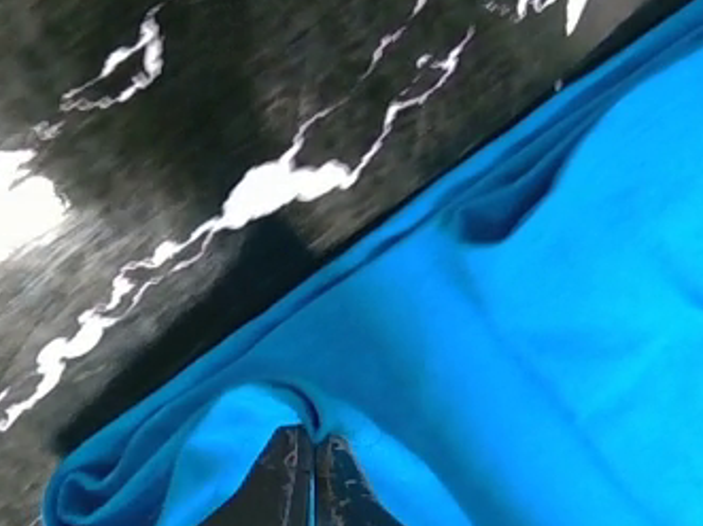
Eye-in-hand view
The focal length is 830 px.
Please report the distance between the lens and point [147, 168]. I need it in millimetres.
Close to 163 millimetres.
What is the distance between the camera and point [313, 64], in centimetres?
The camera is 16.2 centimetres from point [313, 64].
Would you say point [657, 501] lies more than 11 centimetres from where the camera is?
yes
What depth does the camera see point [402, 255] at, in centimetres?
Somewhere near 18.5 centimetres.
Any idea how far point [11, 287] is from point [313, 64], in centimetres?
Approximately 7.6 centimetres.
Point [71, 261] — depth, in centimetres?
16.8 centimetres, roughly.
